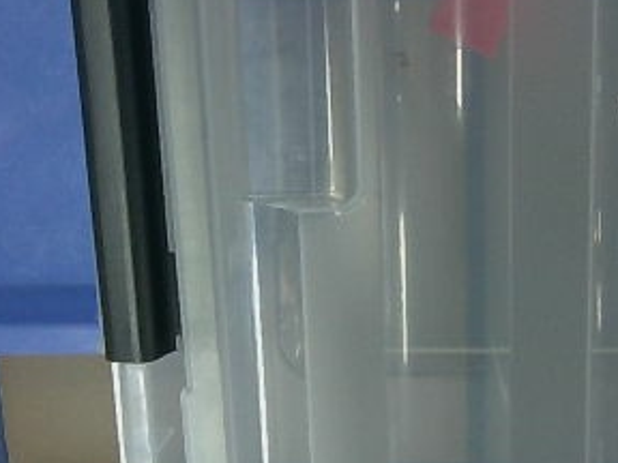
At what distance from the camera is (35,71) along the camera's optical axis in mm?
462

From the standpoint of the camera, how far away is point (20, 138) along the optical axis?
1.544 feet

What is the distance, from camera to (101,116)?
0.280m

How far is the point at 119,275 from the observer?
0.948ft

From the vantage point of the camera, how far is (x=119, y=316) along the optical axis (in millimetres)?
291

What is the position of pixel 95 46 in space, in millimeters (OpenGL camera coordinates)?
(-58, 51, -276)

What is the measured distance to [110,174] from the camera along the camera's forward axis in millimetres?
283

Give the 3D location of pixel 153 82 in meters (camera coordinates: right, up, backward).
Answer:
(-0.043, 0.042, -0.283)

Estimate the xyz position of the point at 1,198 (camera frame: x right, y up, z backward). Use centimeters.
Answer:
(-14.3, 1.6, -47.9)

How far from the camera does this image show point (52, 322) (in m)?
0.472

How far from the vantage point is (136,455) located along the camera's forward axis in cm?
30.9

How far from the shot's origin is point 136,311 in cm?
29.0
